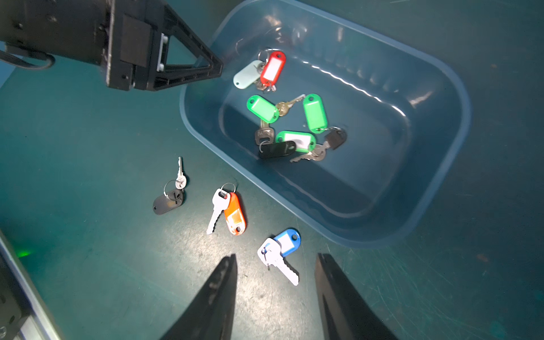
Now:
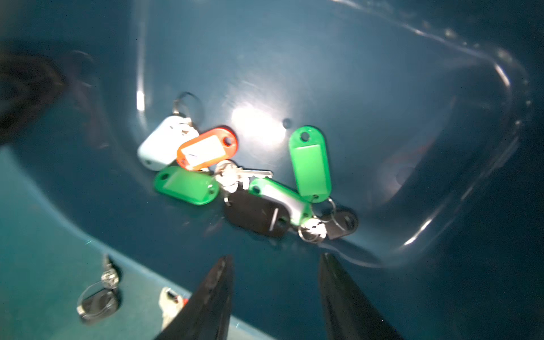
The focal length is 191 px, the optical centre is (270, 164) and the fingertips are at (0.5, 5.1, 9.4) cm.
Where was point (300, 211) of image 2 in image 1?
[308, 141]
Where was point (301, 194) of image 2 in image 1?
[310, 128]
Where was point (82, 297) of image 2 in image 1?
[164, 190]
